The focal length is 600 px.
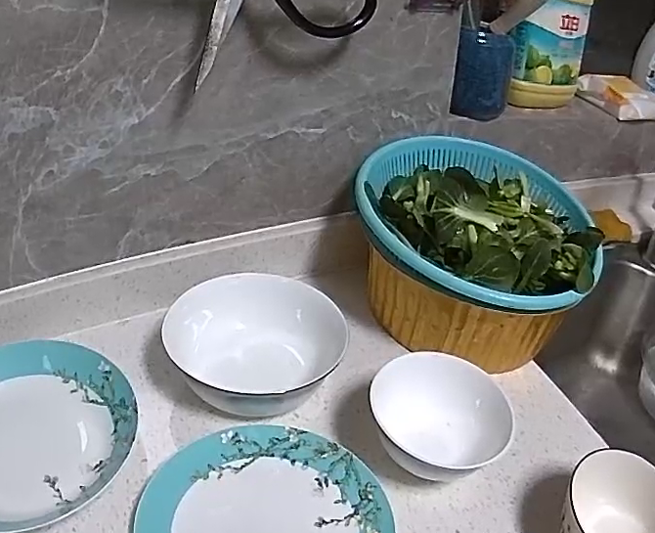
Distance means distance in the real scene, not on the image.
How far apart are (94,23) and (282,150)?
0.771ft

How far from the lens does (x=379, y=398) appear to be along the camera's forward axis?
50.0 centimetres

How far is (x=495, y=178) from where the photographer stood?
2.093 feet

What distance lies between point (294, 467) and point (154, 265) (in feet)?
0.848

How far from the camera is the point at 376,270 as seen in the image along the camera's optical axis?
633 millimetres

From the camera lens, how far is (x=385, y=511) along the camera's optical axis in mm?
444

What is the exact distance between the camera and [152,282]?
0.613 meters

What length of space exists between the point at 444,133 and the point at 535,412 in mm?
344

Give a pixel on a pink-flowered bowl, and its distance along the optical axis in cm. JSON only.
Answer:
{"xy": [628, 515], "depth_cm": 46.6}

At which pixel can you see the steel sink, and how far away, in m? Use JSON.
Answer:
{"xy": [606, 372], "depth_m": 1.013}

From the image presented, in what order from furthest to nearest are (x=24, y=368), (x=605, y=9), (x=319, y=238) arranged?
(x=605, y=9) → (x=319, y=238) → (x=24, y=368)

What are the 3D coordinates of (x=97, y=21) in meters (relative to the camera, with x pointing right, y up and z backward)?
(-0.178, 0.217, -0.462)

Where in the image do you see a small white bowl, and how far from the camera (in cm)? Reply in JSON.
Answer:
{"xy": [440, 417], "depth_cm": 53.6}

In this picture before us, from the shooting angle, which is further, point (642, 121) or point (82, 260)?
point (642, 121)

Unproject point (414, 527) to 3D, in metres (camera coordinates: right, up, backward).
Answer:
(0.077, -0.203, -0.453)

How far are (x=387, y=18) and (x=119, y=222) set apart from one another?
352 millimetres

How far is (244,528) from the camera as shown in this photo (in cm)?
42.9

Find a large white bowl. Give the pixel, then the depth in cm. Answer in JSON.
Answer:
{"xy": [255, 345], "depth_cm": 60.2}

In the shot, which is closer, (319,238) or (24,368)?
(24,368)

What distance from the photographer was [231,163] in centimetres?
60.5

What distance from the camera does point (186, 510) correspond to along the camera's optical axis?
43.2 cm
